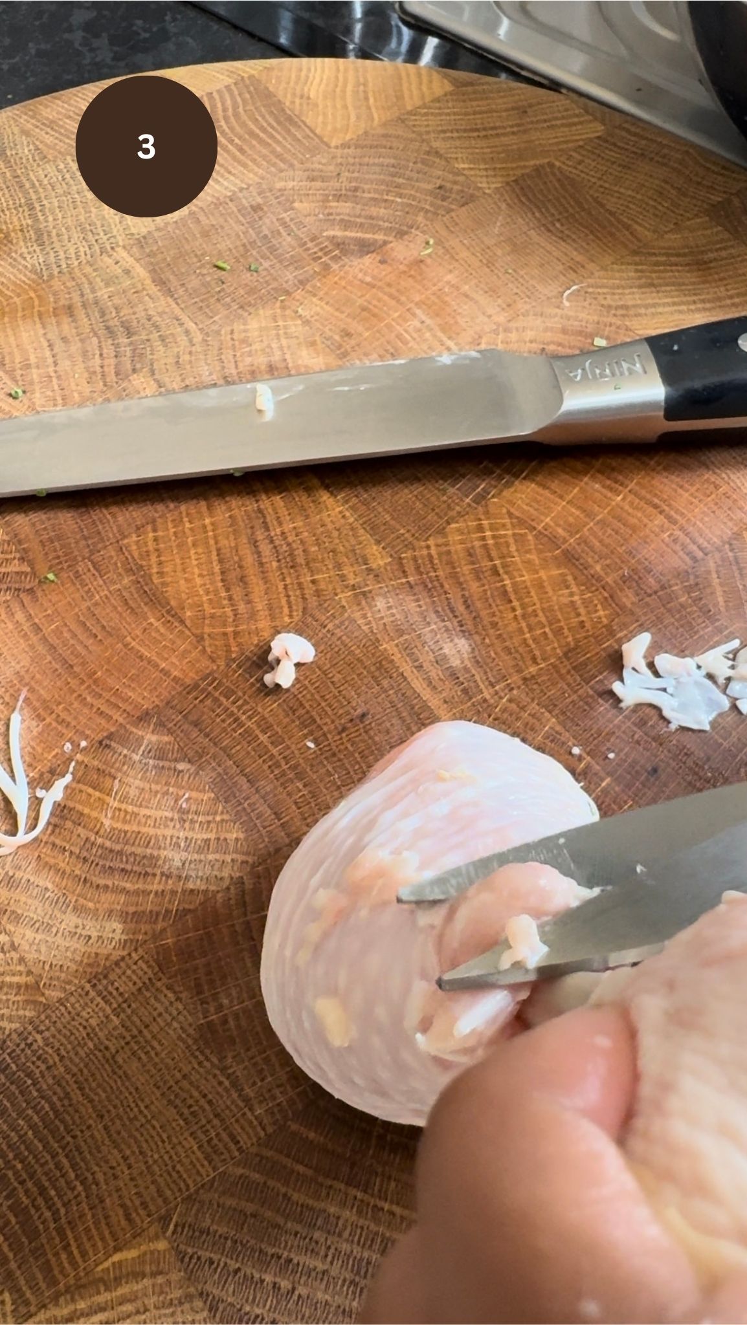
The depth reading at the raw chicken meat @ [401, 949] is 21.6 cm.
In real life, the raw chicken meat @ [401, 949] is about 6.8 cm long.
